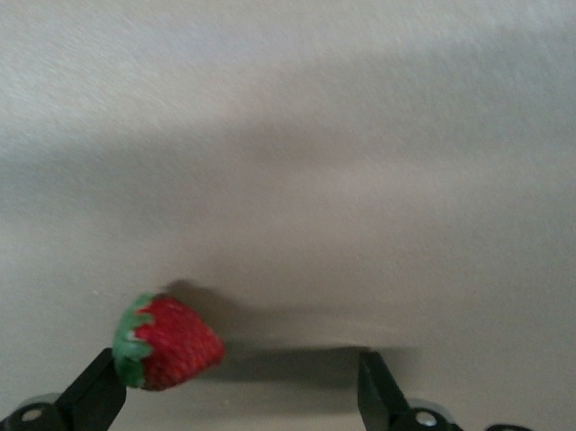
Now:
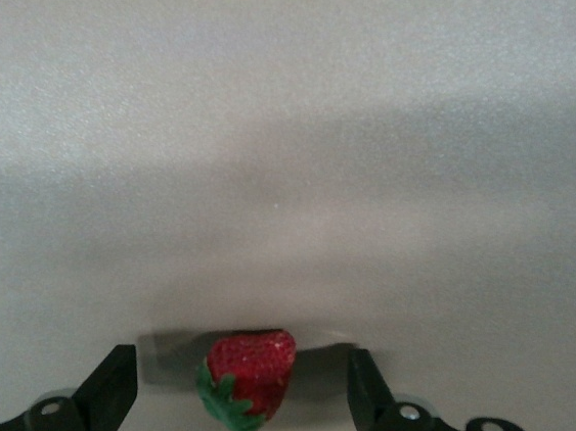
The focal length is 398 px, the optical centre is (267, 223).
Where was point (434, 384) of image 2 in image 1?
[289, 292]
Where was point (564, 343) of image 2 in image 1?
[429, 242]
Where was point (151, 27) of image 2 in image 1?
out of view
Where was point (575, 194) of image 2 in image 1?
[428, 60]
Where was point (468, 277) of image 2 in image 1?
[312, 167]
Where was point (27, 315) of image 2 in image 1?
out of view
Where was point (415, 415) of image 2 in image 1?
on the gripper
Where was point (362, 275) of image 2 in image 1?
[193, 169]
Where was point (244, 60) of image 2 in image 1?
out of view
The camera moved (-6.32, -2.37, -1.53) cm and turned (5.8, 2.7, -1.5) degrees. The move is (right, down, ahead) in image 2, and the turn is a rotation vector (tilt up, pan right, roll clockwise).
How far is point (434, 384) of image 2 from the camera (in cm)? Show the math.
Same point in image 1: (289, 292)
Lens distortion: small
Without the rotation = (289, 292) rotated by (-5.8, -2.7, 1.5) degrees = (268, 335)
Parallax in x = 268 − 434 = -166 px
Pixels from centre = 268 − 267 = 1 px
Depth = (focal length × move right − pixels from centre × move ahead) ÷ parallax = (398 × (-6.32) − 1 × (-1.53)) ÷ (-166) = (-2515.36 − (-1.53)) ÷ (-166) = -2513.83 ÷ (-166) = 15.1 cm
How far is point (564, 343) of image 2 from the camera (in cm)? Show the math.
Same point in image 1: (429, 242)
Lens distortion: small
Without the rotation = (429, 242) rotated by (-5.8, -2.7, 1.5) degrees = (408, 286)
Parallax in x = 408 − 564 = -156 px
Pixels from centre = 408 − 267 = 141 px
Depth = (focal length × move right − pixels from centre × move ahead) ÷ parallax = (398 × (-6.32) − 141 × (-1.53)) ÷ (-156) = (-2515.36 − (-215.73)) ÷ (-156) = -2299.63 ÷ (-156) = 14.7 cm
